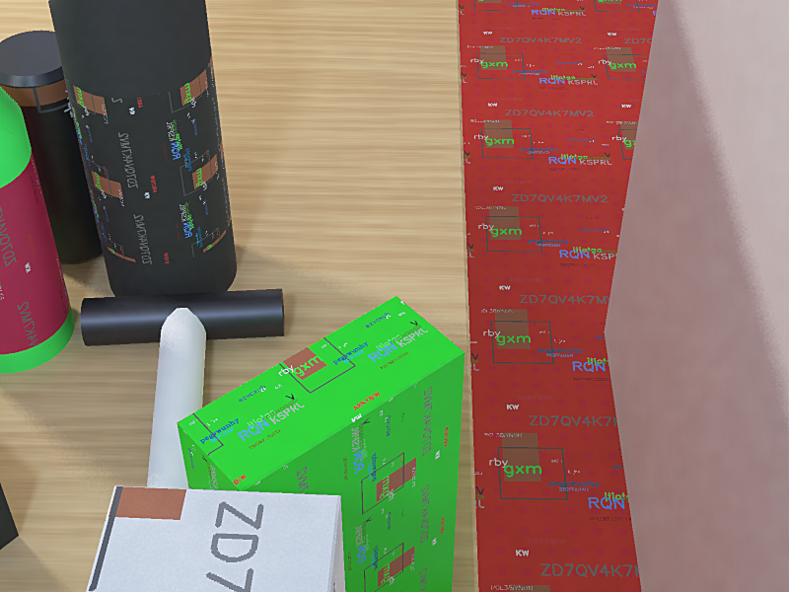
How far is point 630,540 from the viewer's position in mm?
1403

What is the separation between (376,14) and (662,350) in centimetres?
49.7

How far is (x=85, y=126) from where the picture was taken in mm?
638

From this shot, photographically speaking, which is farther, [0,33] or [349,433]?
[0,33]

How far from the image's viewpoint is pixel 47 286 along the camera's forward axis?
0.67 m

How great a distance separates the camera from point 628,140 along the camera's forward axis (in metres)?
1.94

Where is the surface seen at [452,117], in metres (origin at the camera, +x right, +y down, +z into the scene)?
(0.040, -0.122, 0.857)

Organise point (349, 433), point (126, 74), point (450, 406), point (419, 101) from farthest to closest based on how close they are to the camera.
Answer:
point (419, 101) > point (126, 74) > point (450, 406) > point (349, 433)

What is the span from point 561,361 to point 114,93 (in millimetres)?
1067

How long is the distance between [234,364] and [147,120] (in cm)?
14.6

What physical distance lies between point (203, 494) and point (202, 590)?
31mm

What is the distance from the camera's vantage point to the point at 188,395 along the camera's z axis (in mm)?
642

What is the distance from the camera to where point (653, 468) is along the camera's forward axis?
4.258 ft

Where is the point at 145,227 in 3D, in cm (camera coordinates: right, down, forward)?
(-13.4, -3.7, 67.1)

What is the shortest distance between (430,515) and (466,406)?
15.4 centimetres

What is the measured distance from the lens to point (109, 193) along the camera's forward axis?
66.1cm

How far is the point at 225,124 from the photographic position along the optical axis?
0.85 m

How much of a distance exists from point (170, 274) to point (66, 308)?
60 millimetres

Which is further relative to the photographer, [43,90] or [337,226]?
[337,226]

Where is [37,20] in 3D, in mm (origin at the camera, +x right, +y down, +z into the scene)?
(-271, -210, 949)

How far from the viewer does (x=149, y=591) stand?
0.33m

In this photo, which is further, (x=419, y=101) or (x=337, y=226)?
(x=419, y=101)

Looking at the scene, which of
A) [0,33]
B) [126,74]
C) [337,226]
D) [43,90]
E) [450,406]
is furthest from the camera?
[0,33]
